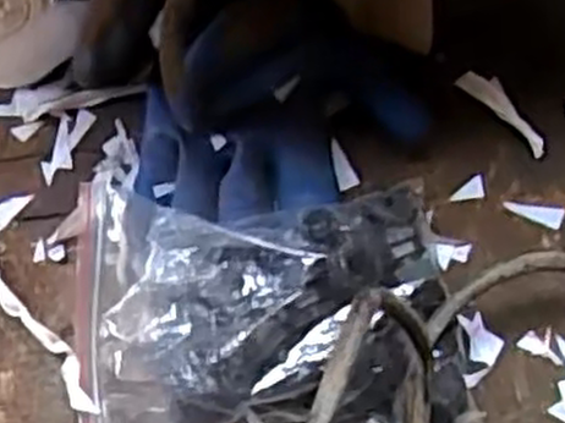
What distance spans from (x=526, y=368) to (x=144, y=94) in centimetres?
21.3

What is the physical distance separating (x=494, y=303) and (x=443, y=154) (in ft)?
0.23

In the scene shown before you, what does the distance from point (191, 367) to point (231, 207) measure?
7.7 centimetres

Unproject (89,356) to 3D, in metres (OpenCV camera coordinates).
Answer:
(-0.080, 0.060, 0.403)

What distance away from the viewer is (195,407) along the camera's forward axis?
0.39 m

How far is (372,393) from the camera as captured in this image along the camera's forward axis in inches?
15.46

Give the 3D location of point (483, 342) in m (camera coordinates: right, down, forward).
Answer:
(0.087, 0.057, 0.427)

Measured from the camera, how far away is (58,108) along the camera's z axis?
454 mm

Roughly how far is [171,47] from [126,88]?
6.2 cm

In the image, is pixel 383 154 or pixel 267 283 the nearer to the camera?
pixel 267 283

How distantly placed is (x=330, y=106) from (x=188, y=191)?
0.255 ft

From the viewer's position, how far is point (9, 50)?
1.442 feet

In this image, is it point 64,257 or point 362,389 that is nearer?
point 362,389

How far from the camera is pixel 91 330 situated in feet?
1.34

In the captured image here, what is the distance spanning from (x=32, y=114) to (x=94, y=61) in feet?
0.16

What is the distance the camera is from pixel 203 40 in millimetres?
394

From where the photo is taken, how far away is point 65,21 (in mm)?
439

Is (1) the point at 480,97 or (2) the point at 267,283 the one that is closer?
(2) the point at 267,283

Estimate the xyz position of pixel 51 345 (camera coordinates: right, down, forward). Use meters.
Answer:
(-0.101, 0.059, 0.428)

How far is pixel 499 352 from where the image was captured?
16.82 inches

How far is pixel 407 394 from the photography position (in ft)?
1.29
